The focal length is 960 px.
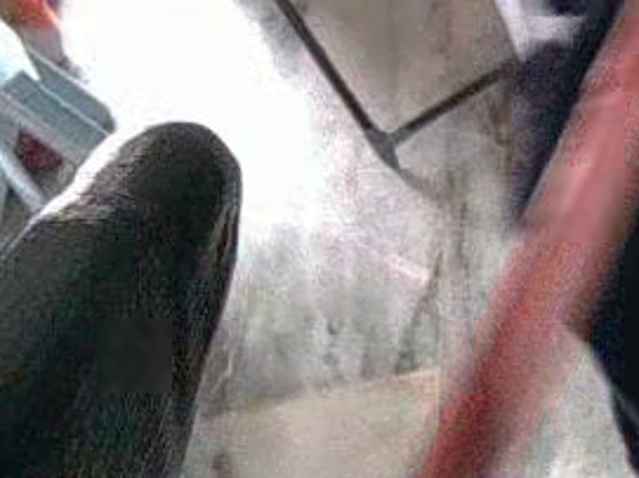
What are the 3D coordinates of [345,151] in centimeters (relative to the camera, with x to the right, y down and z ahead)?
(4.1, -13.1, 144.8)

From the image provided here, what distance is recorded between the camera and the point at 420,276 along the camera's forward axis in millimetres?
1219

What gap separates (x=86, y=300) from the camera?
7.4cm

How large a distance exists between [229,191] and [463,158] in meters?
1.226

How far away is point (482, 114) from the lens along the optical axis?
1.337m

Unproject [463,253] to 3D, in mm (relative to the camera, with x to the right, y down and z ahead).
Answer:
(181, 18, 1204)

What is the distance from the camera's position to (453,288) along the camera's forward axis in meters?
1.179

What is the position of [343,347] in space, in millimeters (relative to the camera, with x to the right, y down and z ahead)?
(33, 132, 1218)

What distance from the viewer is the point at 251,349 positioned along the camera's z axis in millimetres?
1303

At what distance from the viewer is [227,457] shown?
121.4cm

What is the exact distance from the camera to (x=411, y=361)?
1.147 metres

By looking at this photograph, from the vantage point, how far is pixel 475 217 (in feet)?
4.032

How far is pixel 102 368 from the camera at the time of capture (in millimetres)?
72
